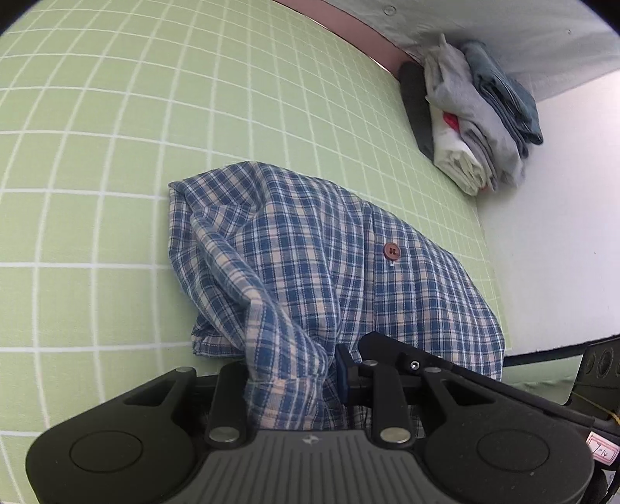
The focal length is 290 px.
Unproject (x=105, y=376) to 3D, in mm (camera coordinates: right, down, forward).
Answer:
(-103, 50, 113)

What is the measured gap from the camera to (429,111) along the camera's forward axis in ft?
1.67

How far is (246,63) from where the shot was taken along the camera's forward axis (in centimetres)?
24.0

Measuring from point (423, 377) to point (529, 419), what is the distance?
41mm

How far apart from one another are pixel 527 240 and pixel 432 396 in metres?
0.72

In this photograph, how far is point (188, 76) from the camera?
18.9 centimetres

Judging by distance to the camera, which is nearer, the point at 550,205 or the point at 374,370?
the point at 374,370

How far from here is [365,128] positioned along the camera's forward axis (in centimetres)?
36.1

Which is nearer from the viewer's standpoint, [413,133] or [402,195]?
[402,195]

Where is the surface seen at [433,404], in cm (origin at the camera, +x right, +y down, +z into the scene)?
(3.7, 3.7, 7.4)

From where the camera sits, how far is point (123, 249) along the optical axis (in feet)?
0.45

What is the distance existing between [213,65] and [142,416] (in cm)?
28.6

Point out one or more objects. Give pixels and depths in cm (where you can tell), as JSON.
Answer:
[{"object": "white wall", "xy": [561, 232]}, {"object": "green grid mat", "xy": [97, 154], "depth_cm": 13.1}]

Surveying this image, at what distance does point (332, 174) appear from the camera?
0.899ft

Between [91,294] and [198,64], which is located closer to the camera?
[91,294]

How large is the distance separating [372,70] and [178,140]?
519 millimetres

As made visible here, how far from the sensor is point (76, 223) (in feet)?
0.39

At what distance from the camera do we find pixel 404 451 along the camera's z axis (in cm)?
5.2
